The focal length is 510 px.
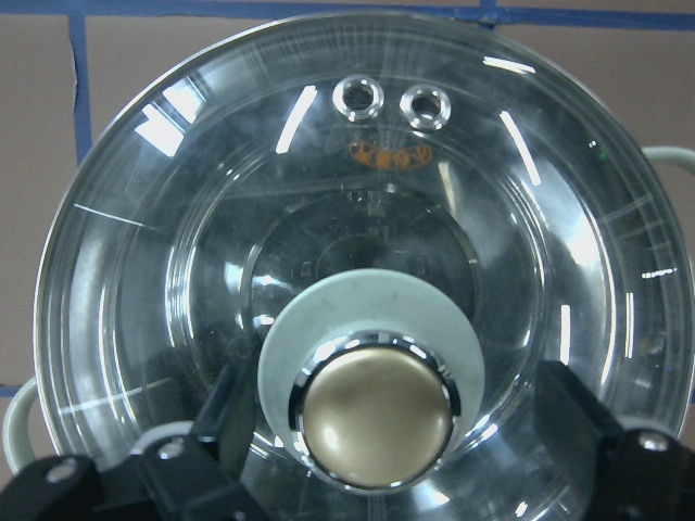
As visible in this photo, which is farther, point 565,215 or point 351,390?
point 565,215

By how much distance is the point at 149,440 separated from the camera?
10.2 cm

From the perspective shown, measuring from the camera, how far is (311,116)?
20.0 centimetres

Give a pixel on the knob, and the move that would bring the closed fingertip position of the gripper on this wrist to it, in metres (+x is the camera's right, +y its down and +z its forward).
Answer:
(376, 417), offset (-0.007, 0.001, -0.033)

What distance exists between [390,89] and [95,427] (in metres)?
0.17

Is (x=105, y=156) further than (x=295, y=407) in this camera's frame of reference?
Yes

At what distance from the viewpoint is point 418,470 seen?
0.13m

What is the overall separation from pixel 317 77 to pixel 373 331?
0.10m

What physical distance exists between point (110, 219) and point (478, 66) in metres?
0.14

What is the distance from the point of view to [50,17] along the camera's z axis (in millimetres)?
295

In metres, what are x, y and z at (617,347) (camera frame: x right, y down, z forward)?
(0.097, 0.033, 0.188)

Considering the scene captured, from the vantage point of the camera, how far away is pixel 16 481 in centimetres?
9.1

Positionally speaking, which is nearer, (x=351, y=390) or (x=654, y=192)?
(x=351, y=390)

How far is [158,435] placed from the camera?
0.10 metres

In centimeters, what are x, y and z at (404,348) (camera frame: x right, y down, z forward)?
(1.2, 2.3, 12.7)

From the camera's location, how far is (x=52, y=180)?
0.31m

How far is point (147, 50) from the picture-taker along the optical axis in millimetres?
298

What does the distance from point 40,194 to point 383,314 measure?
267 mm
